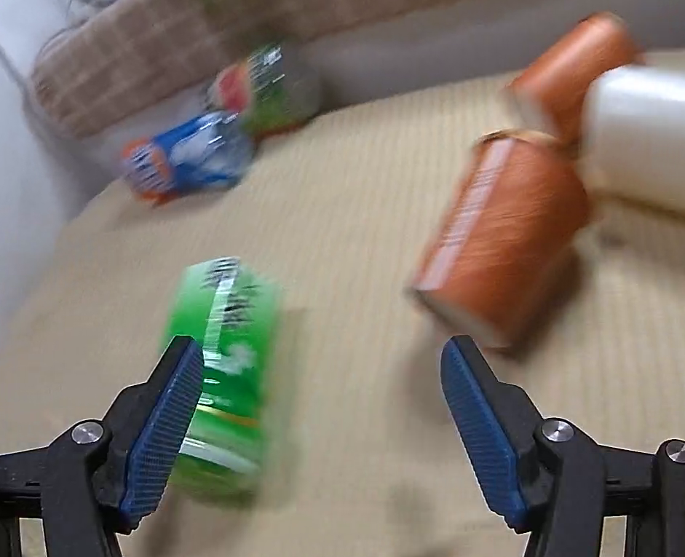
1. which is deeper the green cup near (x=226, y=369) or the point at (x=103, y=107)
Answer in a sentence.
The point at (x=103, y=107) lies farther out.
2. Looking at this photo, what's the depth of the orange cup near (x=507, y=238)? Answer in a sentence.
It's about 18 cm away.
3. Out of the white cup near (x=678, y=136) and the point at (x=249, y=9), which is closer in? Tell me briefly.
Should be the white cup near (x=678, y=136).
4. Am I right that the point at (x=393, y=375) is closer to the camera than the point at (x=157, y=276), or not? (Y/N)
Y
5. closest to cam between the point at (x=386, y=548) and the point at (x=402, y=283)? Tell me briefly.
The point at (x=386, y=548), by the look of it.
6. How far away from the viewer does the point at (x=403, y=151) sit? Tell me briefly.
Roughly 33 cm from the viewpoint.
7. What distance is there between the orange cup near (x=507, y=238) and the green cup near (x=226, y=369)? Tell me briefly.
Roughly 14 cm in a straight line.
